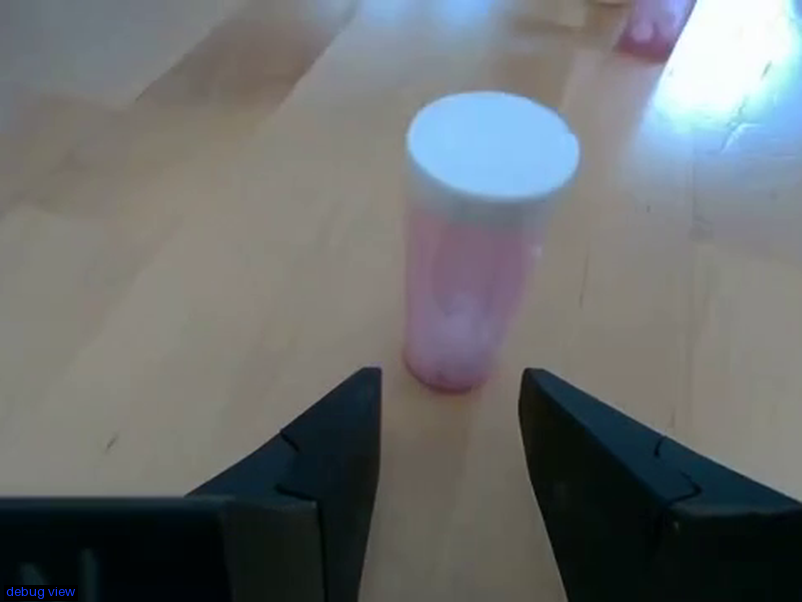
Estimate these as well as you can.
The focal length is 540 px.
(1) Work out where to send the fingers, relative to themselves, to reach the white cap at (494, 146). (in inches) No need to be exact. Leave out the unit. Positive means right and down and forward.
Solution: [+0, -2, +0]
